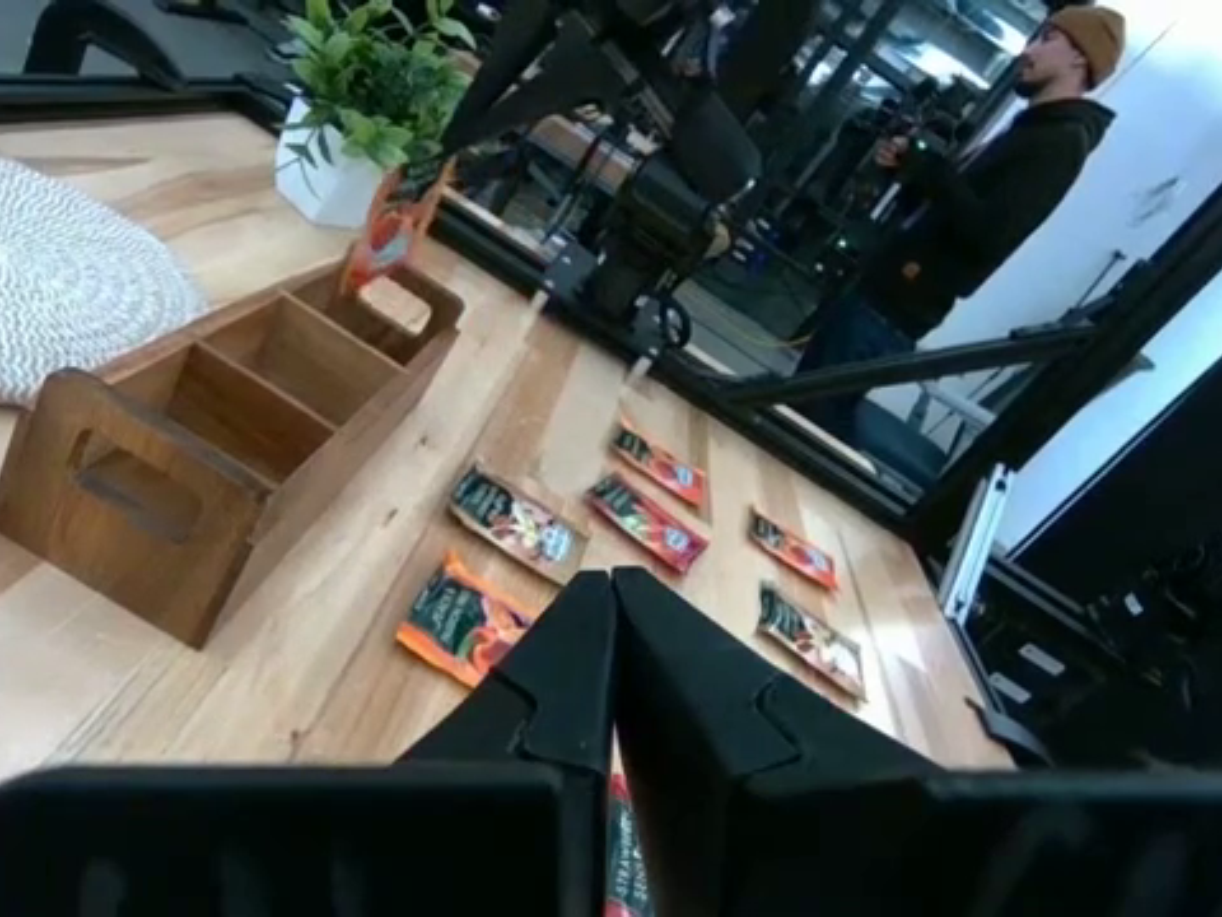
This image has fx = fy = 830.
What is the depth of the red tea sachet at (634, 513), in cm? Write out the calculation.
Real size ~ 7.5 cm
Edge pixels: (595, 484), (693, 557)
Size in the image = sqrt((693 - 595)**2 + (557 - 484)**2) = 122 px
Depth = focal length * real size / size in the image = 830 * 7.5 / 122 = 51.0 cm
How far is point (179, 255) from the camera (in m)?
0.460
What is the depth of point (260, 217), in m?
0.570
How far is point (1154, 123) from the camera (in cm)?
314.1
